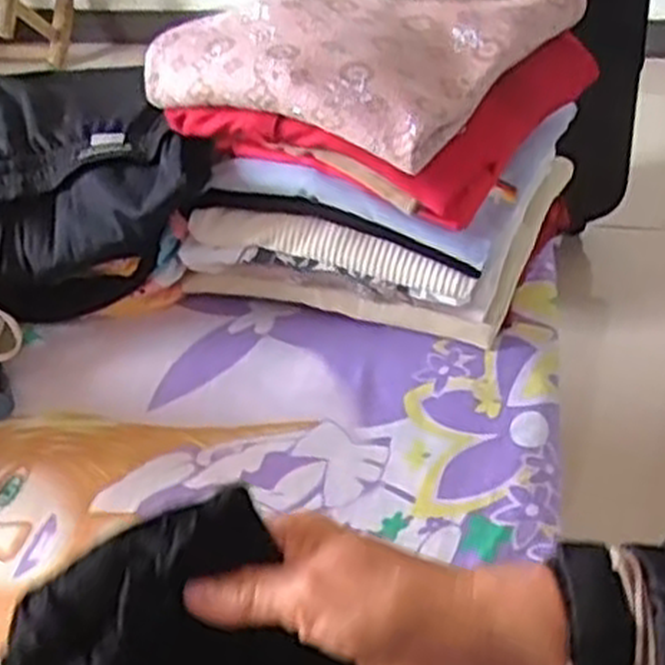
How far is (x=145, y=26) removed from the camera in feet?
7.73

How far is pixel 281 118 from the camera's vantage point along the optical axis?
596 mm

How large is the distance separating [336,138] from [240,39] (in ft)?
0.33

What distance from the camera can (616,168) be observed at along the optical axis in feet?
4.96

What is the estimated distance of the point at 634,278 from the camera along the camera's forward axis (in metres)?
1.63

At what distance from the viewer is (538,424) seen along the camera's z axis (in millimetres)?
624

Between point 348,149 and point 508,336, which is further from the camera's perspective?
point 508,336

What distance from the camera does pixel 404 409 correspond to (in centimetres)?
64.3

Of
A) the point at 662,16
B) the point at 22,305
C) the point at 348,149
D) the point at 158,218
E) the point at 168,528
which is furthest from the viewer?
the point at 662,16

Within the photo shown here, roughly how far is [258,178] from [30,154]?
0.19 metres

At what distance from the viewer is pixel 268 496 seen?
0.59m

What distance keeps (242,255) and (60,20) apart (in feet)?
6.09

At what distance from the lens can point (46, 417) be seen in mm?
657

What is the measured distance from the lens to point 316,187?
25.01 inches

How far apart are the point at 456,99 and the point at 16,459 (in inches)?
14.61

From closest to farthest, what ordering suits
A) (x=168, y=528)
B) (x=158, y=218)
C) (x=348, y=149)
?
1. (x=168, y=528)
2. (x=348, y=149)
3. (x=158, y=218)

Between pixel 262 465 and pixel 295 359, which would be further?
pixel 295 359

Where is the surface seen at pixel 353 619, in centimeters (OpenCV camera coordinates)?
(0.8, 11.5, 37.0)

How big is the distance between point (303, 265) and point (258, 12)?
0.581 ft

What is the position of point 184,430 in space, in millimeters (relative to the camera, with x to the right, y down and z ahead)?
(-102, 67, 641)

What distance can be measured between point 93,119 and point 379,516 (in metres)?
0.38

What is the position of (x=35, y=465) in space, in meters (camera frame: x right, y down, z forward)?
(-0.197, 0.088, 0.621)

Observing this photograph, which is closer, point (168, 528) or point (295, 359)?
point (168, 528)
